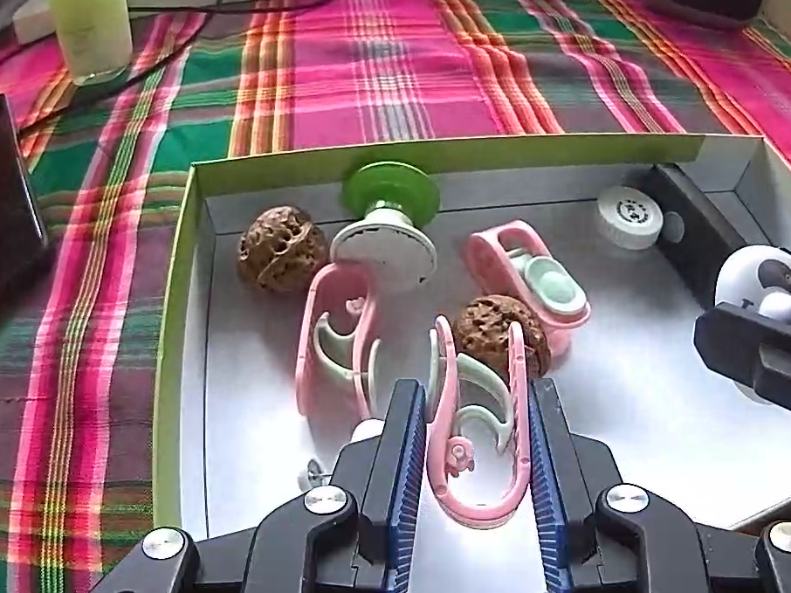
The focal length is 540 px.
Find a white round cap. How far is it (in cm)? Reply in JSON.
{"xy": [630, 217], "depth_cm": 19.5}
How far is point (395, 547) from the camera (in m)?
0.073
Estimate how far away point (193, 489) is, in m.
0.117
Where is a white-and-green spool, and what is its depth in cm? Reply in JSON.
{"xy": [386, 225], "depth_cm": 15.7}
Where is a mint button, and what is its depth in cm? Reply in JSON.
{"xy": [530, 278], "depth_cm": 16.5}
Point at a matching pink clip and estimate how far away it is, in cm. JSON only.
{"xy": [338, 348], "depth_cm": 15.1}
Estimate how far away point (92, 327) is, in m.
0.155
